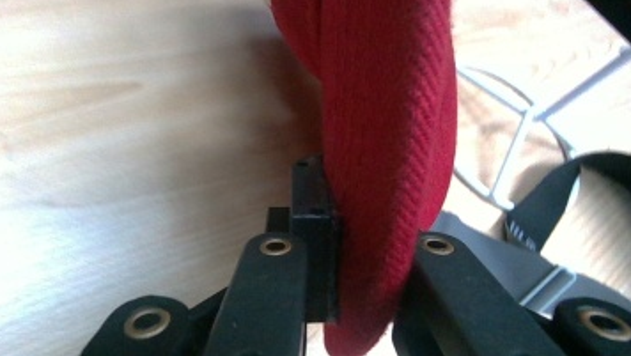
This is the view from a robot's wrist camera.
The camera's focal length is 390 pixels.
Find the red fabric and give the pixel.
<383, 139>
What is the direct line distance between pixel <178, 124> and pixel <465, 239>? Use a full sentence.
Pixel <465, 239> lies at a distance from pixel <178, 124> of about 16.4 centimeters.
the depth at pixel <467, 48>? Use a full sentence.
Along the camera's viewing axis, pixel <467, 48> is 33.1 centimeters out.
